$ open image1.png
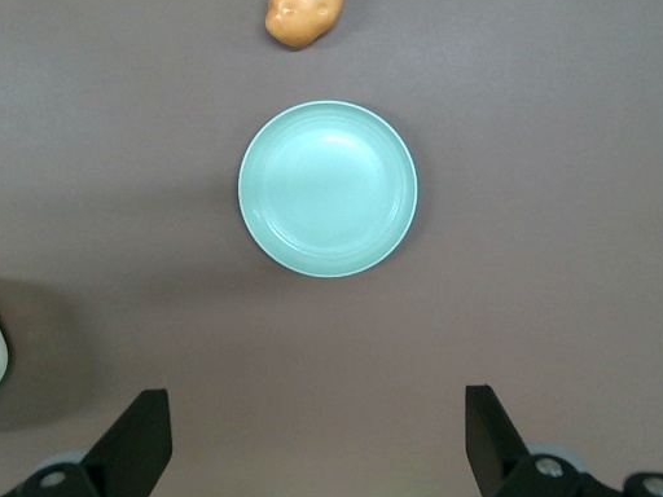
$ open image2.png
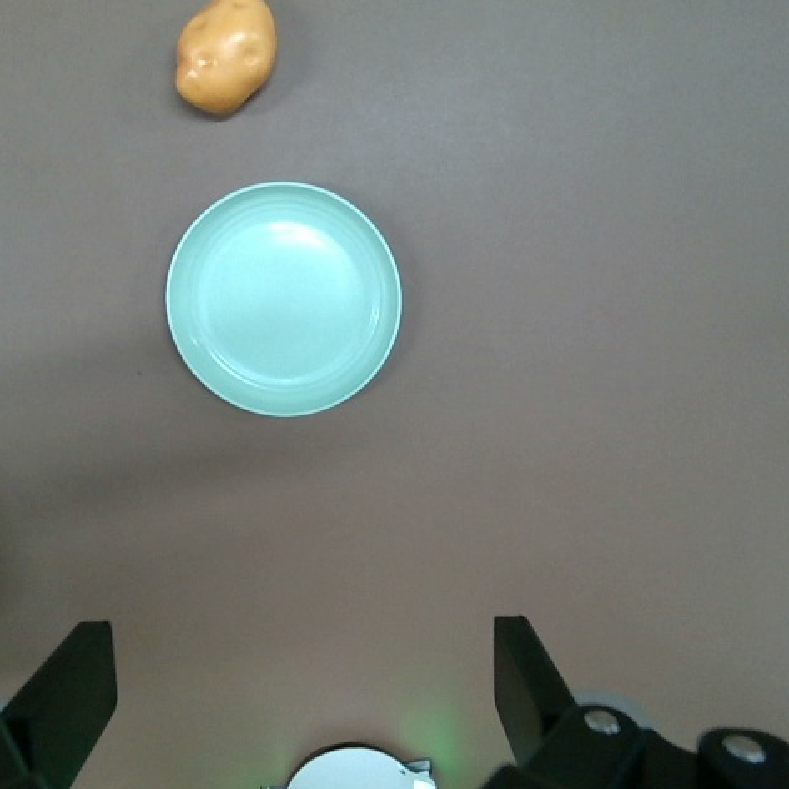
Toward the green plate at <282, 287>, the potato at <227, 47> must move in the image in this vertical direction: down.
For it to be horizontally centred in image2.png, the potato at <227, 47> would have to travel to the right.
